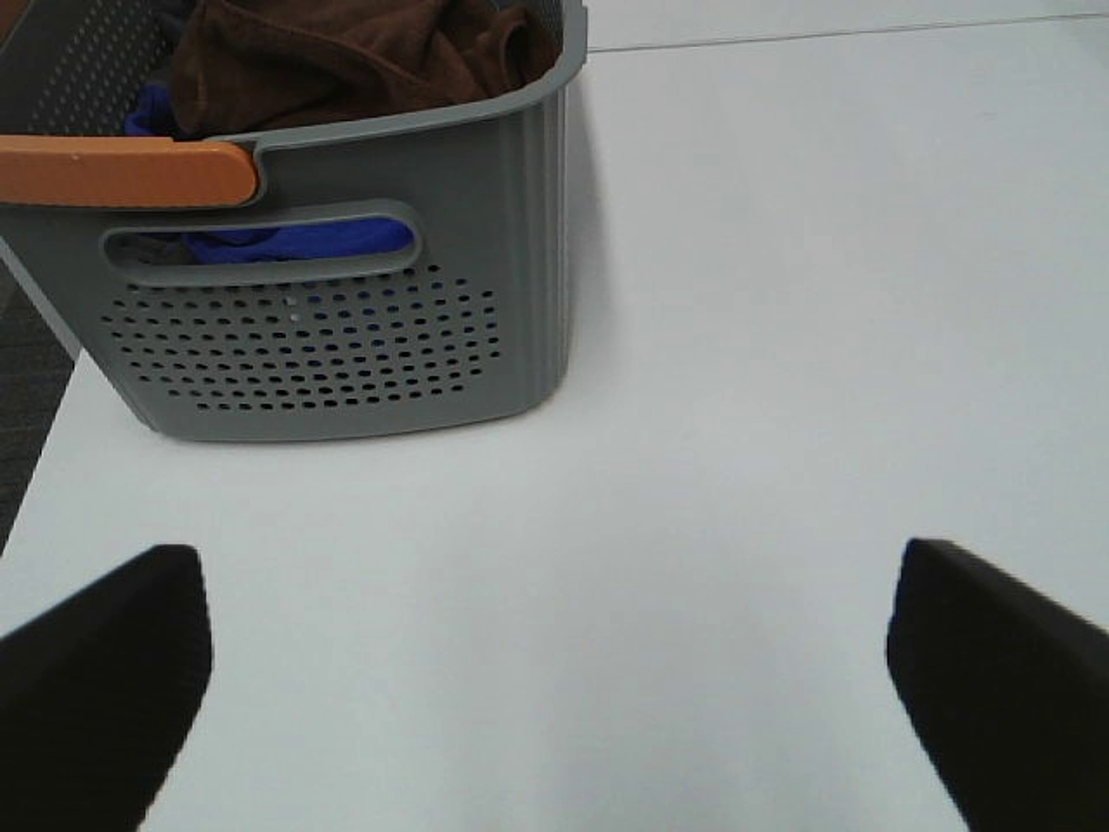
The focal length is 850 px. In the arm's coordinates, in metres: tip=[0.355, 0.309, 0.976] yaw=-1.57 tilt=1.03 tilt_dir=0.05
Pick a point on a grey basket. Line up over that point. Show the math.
Grey basket: at (349, 347)
Going straight down, the gripper lands: below the image
Gap right in the image ≈ -0.098 m
Gap up in the image ≈ 0.196 m
Image right, in the arm's axes = (cos(yaw), sin(yaw)) = (cos(-1.57), sin(-1.57)) = (0.001, -1.000)
Image up, in the arm's axes = (-sin(yaw), cos(yaw)) = (1.000, 0.001)
Move = gap right * image right + gap up * image up = -0.098 * (0.001, -1.000) + 0.196 * (1.000, 0.001) = (0.196, 0.098) m
Target = tip + move = (0.355, 0.309) + (0.196, 0.098) = (0.551, 0.407) m
Distance to move = sqrt(0.196^2 + 0.098^2) = 0.219 m
Lined up to begin with (within 0.02 m)? 0.219 >= 0.02, so no
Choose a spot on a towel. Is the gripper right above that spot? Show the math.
Towel: at (349, 59)
Going straight down, the gripper lands: below the image
Gap right in the image ≈ -0.108 m
Gap up in the image ≈ 0.342 m
Image right, in the arm's axes = (cos(yaw), sin(yaw)) = (cos(-1.57), sin(-1.57)) = (0.001, -1.000)
Image up, in the arm's axes = (-sin(yaw), cos(yaw)) = (1.000, 0.001)
Move = gap right * image right + gap up * image up = -0.108 * (0.001, -1.000) + 0.342 * (1.000, 0.001) = (0.342, 0.108) m
Target = tip + move = (0.355, 0.309) + (0.342, 0.108) = (0.697, 0.417) m
Distance to move = sqrt(0.342^2 + 0.108^2) = 0.359 m
Lined up (within 0.02 m)? 0.359 >= 0.02, so no
